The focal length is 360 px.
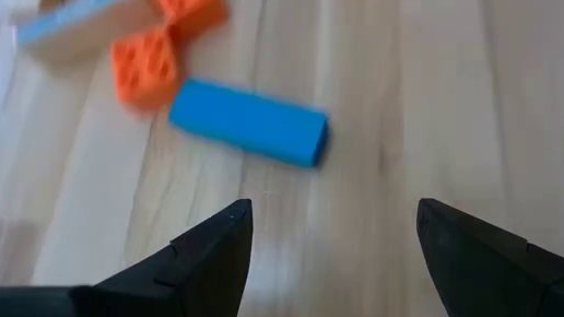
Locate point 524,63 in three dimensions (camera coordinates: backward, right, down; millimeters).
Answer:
(-167, 120, -47)

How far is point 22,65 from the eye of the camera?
0.734 feet

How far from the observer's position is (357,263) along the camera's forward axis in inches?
5.96

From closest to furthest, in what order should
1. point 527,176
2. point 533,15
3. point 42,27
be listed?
point 527,176 < point 533,15 < point 42,27

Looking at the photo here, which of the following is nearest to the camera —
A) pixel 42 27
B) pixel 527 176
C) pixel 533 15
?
pixel 527 176

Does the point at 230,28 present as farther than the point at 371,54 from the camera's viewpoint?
Yes

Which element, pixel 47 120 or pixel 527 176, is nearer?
pixel 527 176

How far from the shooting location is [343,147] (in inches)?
6.69

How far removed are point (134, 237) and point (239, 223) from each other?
0.346 ft

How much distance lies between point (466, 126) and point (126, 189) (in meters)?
0.17

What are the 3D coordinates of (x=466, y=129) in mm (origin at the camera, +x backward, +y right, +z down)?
(-162, 87, -14)

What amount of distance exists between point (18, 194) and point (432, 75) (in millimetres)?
224

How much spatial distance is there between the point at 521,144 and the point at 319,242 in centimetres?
10.3

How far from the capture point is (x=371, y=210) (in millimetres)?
158

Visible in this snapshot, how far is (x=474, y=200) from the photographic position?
0.15m

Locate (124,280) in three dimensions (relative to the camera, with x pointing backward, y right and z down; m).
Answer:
(-0.062, -0.027, 0.021)

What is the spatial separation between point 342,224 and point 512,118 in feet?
0.31

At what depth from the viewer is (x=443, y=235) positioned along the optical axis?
0.09 meters

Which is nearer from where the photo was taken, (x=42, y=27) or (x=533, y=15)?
(x=533, y=15)

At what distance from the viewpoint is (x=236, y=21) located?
0.21 metres

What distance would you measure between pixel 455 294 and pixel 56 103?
223 millimetres

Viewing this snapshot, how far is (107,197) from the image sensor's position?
0.18 m

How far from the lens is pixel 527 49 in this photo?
6.66 inches
